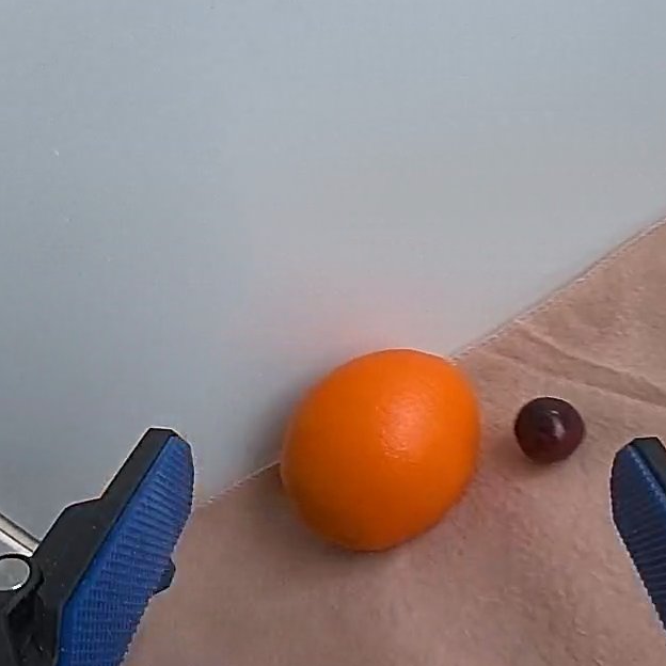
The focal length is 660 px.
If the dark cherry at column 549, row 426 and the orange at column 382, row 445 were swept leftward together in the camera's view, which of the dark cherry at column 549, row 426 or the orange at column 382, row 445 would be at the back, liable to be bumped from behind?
the dark cherry
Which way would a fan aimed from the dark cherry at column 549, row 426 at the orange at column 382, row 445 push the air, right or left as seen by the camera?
left
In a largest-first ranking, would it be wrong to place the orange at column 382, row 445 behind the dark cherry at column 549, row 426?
yes
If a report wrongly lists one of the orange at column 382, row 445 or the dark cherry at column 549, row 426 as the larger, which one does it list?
the dark cherry
